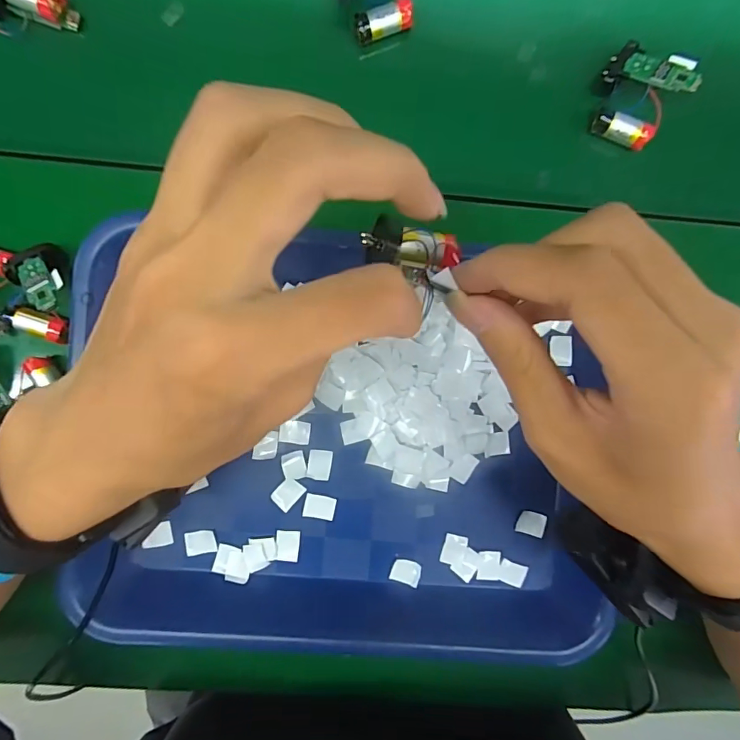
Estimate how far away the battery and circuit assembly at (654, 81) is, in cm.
28.4
